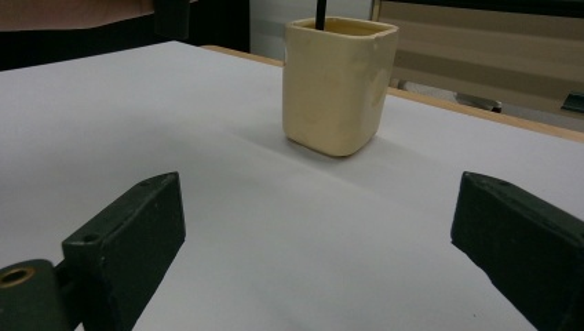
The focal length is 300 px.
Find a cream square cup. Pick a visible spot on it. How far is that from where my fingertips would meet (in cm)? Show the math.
Where the fingertips would meet: pixel (315, 182), depth ≈ 11.2 cm
Cream square cup: pixel (339, 58), depth ≈ 22.6 cm
Forward = object depth − fingertip depth = 22.6 − 11.2 = 11.4 cm
Right of the fingertips ≈ 2.7 cm
Down from the fingertips ≈ -8.7 cm
Distance = √(forward² + right² + down²) = √(11.4² + 2.7² + (-8.7)²) = 14.6 cm
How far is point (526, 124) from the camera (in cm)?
40.5
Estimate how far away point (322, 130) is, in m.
0.266
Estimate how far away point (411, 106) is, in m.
0.395
